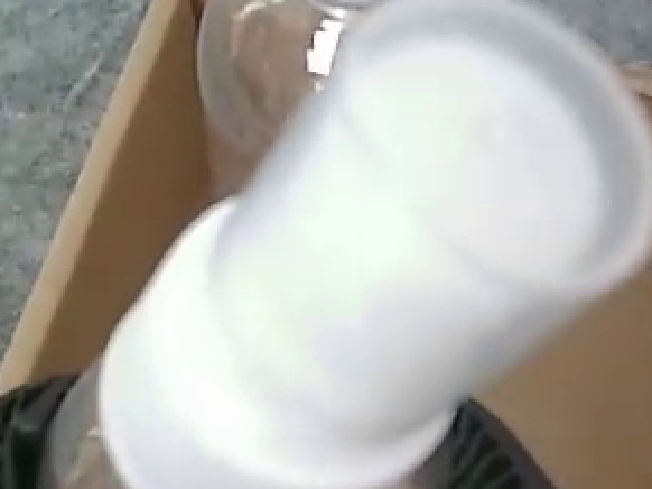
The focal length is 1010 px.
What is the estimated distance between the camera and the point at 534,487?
0.348ft

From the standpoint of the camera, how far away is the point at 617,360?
0.850ft

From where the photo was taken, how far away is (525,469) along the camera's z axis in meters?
0.109

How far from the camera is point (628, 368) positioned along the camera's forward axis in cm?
25.8

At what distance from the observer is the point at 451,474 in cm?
11.1

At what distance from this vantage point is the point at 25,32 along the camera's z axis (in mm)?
291

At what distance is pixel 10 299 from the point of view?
9.88 inches

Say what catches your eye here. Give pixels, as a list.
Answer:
- cardboard box (97, 209)
